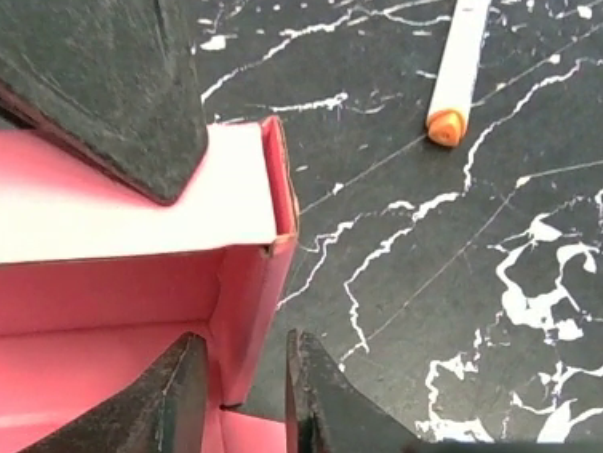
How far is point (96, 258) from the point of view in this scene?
4.03 inches

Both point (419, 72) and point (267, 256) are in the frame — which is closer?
point (267, 256)

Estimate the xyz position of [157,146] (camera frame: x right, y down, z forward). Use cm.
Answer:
(-2.1, -1.2, 10.3)

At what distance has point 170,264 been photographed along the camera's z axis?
0.463 feet

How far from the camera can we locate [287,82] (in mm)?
235

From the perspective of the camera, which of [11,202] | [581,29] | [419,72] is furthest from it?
[581,29]

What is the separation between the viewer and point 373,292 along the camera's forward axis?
0.196m

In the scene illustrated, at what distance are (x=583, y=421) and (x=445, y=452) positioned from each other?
0.555 feet

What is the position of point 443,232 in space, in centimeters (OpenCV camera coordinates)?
(4.3, 0.2, 21.2)

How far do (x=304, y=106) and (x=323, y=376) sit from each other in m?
0.135

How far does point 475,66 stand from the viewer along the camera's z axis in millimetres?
244

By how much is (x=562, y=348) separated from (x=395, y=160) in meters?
0.076

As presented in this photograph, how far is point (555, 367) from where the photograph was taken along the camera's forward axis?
0.634 ft

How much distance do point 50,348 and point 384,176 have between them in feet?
0.369

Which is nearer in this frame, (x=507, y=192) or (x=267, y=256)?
(x=267, y=256)

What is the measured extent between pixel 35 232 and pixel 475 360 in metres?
0.129

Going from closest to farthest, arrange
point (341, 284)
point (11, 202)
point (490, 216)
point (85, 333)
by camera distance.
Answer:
point (11, 202) < point (85, 333) < point (341, 284) < point (490, 216)

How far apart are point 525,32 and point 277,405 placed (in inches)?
7.14

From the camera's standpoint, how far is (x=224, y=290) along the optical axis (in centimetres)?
14.6

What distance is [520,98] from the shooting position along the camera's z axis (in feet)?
0.827

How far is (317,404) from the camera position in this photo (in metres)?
0.097

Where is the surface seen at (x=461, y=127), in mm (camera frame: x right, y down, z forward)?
(51, -31, 226)

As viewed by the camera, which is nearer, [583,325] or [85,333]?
[85,333]
